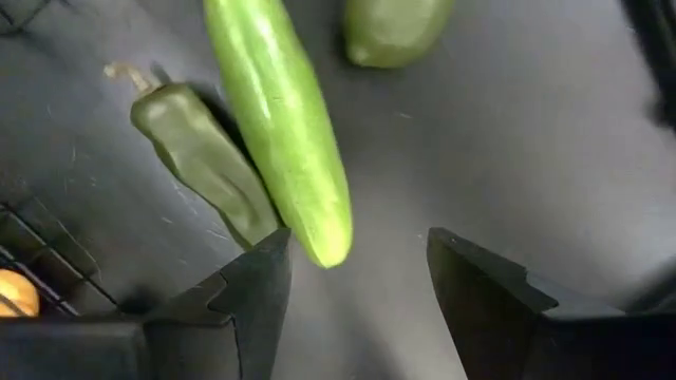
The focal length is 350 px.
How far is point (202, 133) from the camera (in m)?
0.182
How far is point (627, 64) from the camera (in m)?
0.253
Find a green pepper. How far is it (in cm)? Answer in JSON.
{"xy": [201, 156], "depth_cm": 18.4}
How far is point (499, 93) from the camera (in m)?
0.242
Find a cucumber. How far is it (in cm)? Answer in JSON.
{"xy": [270, 84], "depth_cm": 17.4}
